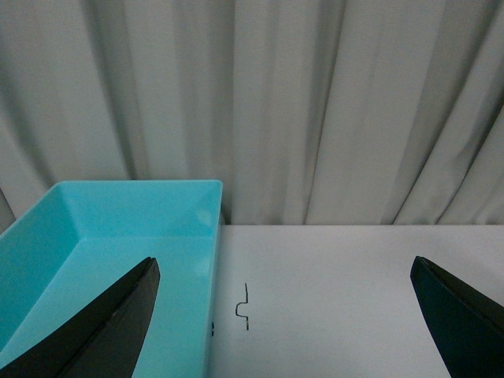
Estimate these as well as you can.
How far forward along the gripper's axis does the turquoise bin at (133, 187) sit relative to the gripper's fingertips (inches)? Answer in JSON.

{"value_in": 12.6}

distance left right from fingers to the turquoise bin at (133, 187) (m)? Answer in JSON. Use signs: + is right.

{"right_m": -0.179}

